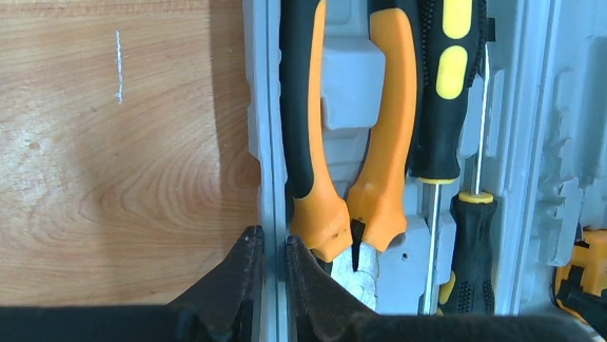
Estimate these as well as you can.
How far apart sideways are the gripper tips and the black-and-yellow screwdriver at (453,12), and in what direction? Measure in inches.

2.5 inches right

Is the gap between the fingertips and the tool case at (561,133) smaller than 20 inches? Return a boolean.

True

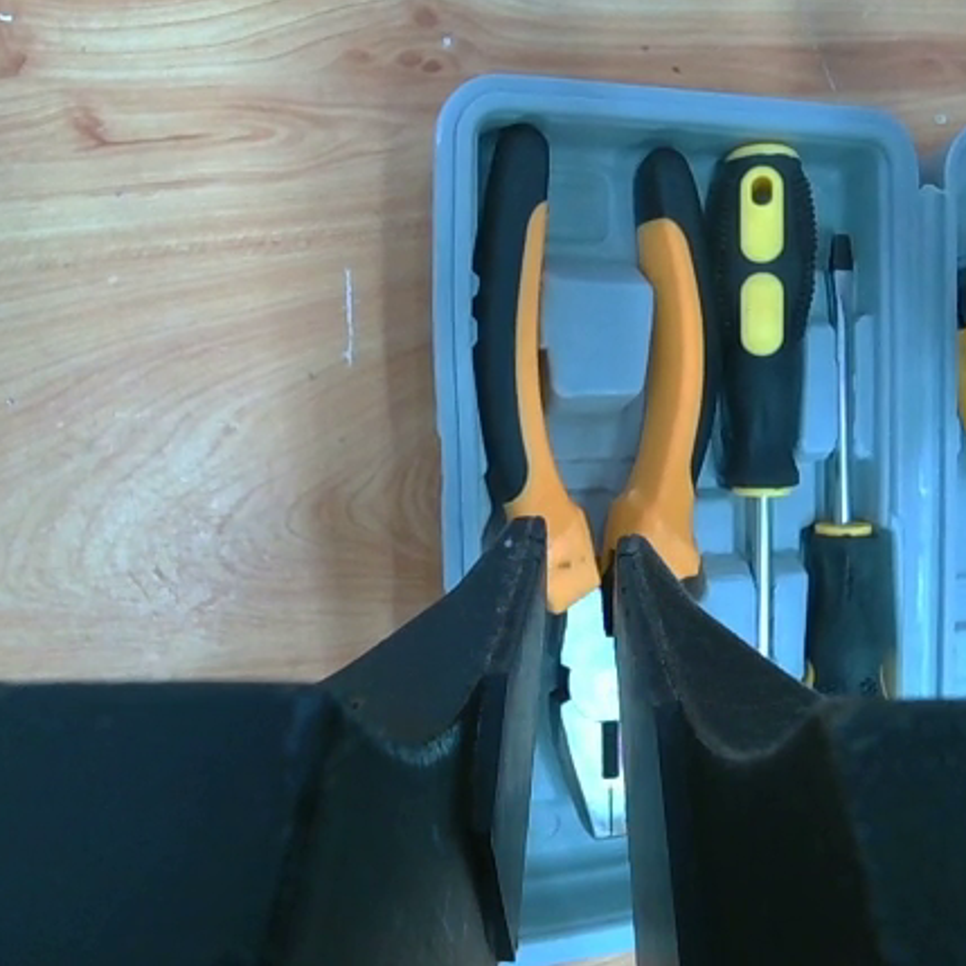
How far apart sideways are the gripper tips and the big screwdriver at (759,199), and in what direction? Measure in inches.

1.6 inches right

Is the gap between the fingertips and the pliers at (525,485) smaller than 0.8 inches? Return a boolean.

False

